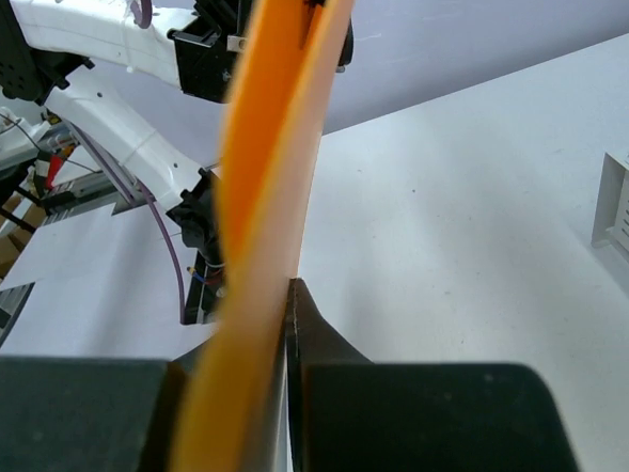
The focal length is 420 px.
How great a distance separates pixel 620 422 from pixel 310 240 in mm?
419

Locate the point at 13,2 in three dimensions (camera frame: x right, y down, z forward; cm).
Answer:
(-29.1, -22.5, 39.6)

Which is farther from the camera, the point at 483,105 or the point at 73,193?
the point at 73,193

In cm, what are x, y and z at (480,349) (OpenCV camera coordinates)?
(17.1, 11.8, 43.4)

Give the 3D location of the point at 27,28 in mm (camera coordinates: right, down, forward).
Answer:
(-289, -209, 412)

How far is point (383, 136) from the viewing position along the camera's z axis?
30.62 inches

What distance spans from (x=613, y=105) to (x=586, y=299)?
14.31 inches

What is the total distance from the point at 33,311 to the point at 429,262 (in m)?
0.716

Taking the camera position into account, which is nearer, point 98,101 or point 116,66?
point 98,101

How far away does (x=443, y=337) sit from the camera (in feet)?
1.498

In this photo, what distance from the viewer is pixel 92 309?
0.707 meters

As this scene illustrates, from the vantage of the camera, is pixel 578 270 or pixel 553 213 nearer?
pixel 578 270

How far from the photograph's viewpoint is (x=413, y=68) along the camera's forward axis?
2.621 ft

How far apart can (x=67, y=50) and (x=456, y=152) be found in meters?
0.546

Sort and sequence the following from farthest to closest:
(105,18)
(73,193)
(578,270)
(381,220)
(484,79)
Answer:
(73,193) → (484,79) → (381,220) → (578,270) → (105,18)

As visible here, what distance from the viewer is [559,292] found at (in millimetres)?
450

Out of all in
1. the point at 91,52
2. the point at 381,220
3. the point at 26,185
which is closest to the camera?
the point at 91,52

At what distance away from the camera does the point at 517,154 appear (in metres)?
0.624

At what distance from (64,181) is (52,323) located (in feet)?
1.480

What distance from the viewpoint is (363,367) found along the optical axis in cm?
3.4

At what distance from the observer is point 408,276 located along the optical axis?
532mm

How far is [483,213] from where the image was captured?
565 millimetres

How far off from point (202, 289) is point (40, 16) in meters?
0.390
